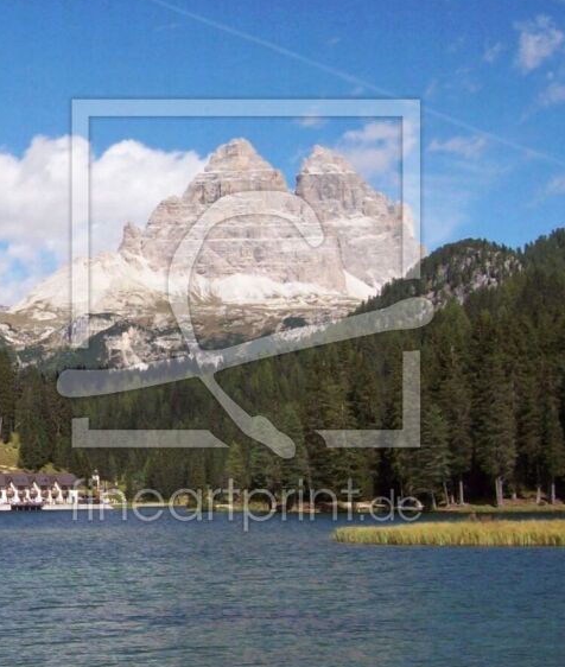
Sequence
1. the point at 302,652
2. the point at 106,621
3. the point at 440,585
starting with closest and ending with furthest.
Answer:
1. the point at 302,652
2. the point at 106,621
3. the point at 440,585

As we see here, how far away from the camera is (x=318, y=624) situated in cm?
5328

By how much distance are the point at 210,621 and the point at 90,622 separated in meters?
5.85

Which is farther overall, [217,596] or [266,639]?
[217,596]

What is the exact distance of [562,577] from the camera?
70.1 meters

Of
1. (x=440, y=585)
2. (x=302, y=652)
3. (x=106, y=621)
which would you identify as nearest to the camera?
(x=302, y=652)

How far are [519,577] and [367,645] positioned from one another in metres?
25.8

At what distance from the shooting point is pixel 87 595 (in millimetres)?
66734

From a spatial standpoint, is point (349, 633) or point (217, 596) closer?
point (349, 633)

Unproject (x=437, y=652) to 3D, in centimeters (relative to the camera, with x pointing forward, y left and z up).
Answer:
(4572, -611, -1261)

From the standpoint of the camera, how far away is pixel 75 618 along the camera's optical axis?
5656 cm

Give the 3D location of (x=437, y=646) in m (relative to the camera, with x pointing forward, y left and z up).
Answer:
(47.04, -6.29, -12.73)

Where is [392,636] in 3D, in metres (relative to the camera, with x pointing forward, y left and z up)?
(49.62, -4.71, -13.04)

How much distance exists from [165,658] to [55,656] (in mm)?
4533

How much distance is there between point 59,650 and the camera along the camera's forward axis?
1864 inches

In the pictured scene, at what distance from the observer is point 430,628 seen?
51749 millimetres

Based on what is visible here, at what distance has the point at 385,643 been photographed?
4782cm

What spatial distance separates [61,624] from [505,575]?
99.3 ft

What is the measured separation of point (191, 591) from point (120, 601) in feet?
16.6

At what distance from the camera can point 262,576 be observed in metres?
75.1

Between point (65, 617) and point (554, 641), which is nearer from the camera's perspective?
point (554, 641)

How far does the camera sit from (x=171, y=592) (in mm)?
67018

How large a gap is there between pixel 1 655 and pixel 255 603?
17.9 m
